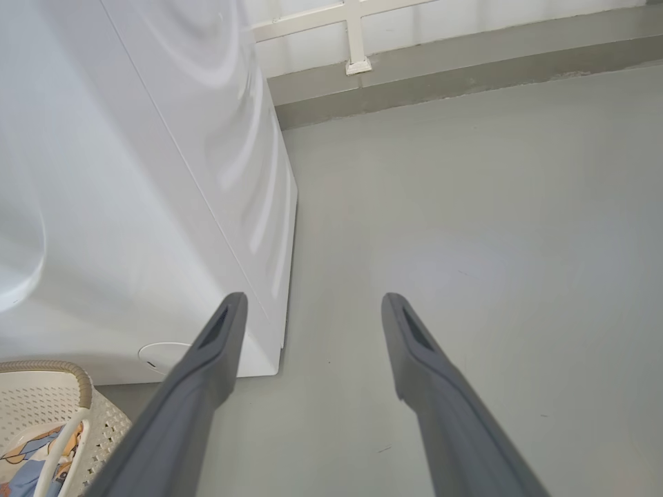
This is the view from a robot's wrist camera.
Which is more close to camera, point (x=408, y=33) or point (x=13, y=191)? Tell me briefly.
Going with point (x=13, y=191).

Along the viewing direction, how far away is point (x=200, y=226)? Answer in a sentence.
Its depth is about 26.3 cm.

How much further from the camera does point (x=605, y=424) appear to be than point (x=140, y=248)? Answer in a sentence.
That's about 9.8 cm.

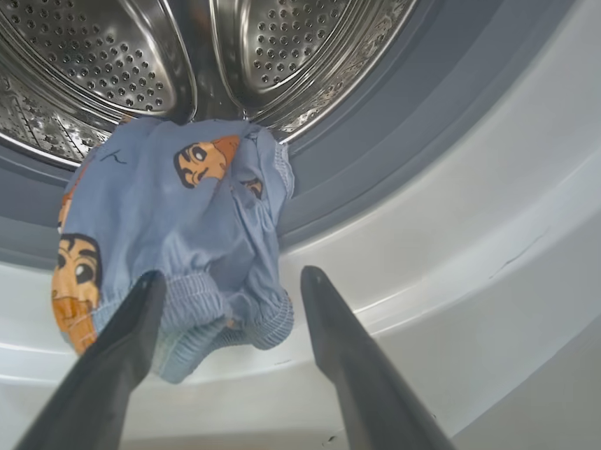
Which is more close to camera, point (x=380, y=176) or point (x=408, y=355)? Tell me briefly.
Going with point (x=380, y=176).

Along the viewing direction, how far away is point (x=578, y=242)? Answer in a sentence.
Its depth is about 17.8 cm.

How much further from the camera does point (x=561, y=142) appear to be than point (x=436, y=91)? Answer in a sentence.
That's about 2.7 cm.

